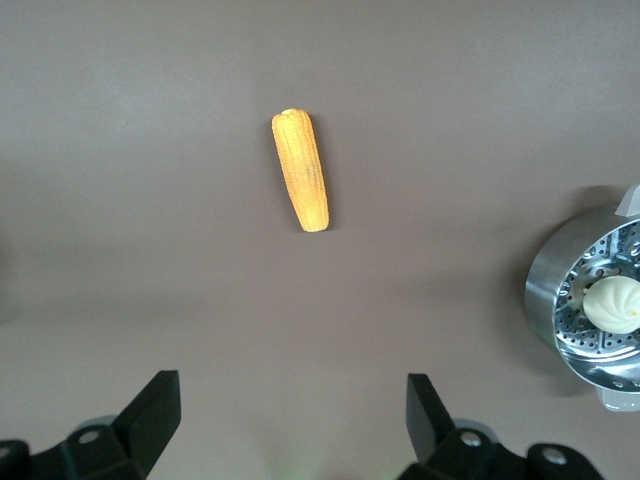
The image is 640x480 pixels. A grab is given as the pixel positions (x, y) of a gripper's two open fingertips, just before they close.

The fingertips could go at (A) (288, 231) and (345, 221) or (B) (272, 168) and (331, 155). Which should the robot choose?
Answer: B

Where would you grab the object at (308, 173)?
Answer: [[278, 177], [329, 165]]

